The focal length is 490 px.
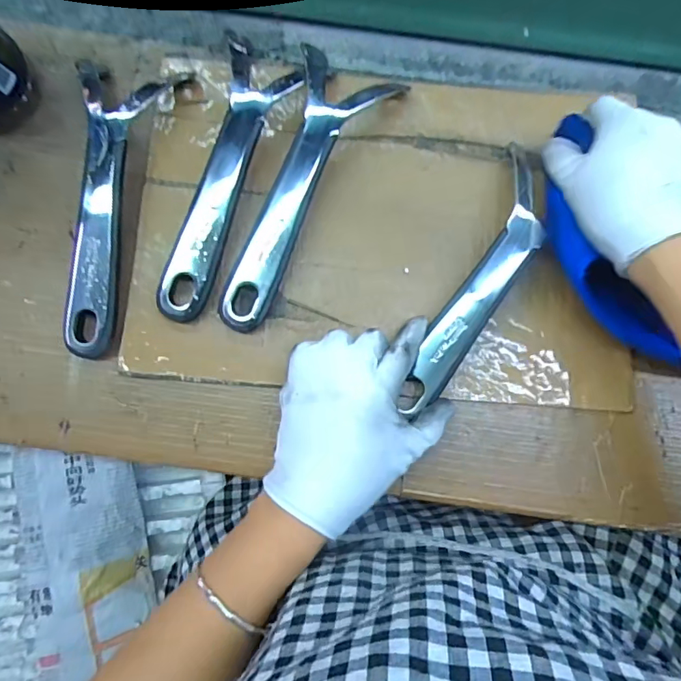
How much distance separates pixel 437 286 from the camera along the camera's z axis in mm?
361

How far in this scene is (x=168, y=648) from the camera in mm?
292

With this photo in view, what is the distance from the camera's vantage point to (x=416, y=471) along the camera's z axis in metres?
0.344

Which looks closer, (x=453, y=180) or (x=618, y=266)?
(x=618, y=266)

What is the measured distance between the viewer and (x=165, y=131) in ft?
1.217

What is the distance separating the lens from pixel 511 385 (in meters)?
0.353

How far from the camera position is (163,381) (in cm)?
34.6

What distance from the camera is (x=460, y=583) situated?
0.822 ft

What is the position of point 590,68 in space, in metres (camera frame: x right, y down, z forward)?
(0.198, -0.215, 0.387)

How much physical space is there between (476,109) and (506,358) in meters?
0.197

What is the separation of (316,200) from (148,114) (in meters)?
0.141

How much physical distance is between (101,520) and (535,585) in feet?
1.286

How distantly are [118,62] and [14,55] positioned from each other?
69 mm

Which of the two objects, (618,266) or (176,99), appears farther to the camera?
(176,99)

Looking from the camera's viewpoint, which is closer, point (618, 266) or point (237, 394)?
point (618, 266)

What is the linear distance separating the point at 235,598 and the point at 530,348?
0.256 m

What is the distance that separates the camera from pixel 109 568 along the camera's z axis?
472 millimetres

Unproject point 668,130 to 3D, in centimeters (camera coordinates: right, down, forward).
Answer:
(19.5, -12.5, 29.2)

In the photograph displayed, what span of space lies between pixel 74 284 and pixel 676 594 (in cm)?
47.5

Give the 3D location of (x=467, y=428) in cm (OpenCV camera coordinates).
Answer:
(8.9, 6.2, 34.6)

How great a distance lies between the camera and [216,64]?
0.384 meters
